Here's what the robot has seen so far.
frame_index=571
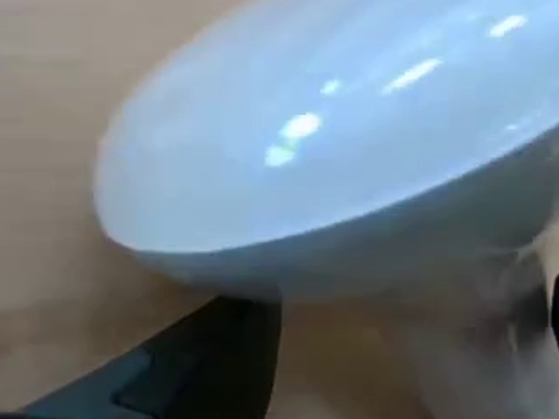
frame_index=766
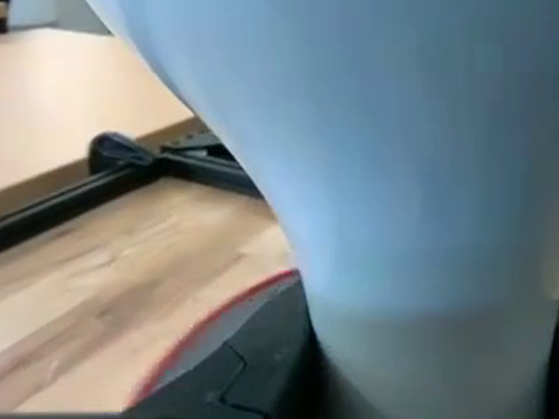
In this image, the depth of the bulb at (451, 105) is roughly 0.055 metres.
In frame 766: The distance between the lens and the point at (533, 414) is 0.075 metres.
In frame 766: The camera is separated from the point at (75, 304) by 0.385 metres.
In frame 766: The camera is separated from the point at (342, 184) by 0.065 metres.
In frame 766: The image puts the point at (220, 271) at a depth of 0.412 metres.
